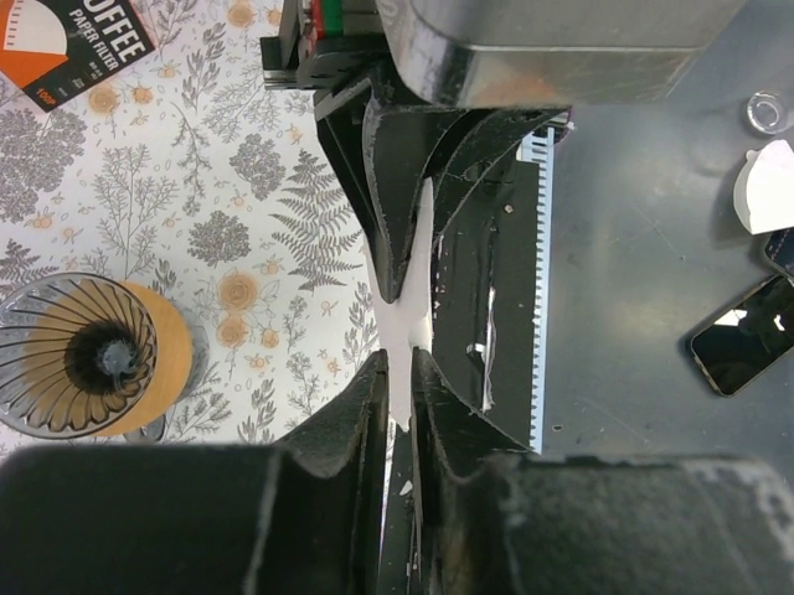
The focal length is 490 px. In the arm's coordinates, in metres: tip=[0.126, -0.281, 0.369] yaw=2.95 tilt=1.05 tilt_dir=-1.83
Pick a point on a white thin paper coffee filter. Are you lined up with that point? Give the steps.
White thin paper coffee filter: pixel (400, 327)
Where the gripper would land if lowered straight down: (361, 382)
Offset right in the picture ~ 0.005 m
Offset up in the picture ~ 0.016 m
Picture right, in the arm's axes = (cos(yaw), sin(yaw)) = (cos(2.95), sin(2.95)) = (-0.982, 0.190)
Picture up, in the arm's axes = (-sin(yaw), cos(yaw)) = (-0.190, -0.982)
Move = offset right * picture right + offset up * picture up = 0.005 * (-0.982, 0.190) + 0.016 * (-0.190, -0.982) = (-0.008, -0.015) m
Target = tip + move = (0.126, -0.281) + (-0.008, -0.015) = (0.118, -0.296) m
Length of the move = sqrt((-0.008)**2 + (-0.015)**2) = 0.017 m
Lined up (within 0.02 m)? 0.017 < 0.02, so yes
